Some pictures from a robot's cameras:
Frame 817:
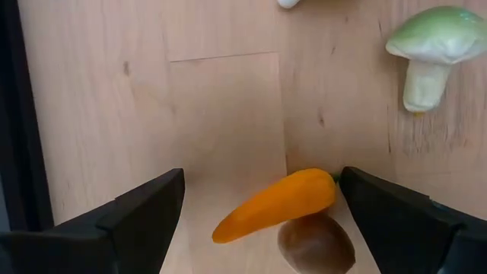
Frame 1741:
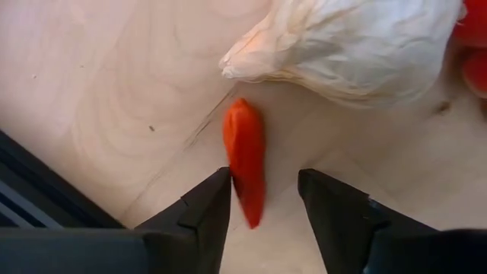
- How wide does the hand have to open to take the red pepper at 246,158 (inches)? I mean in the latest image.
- around 0.6 in
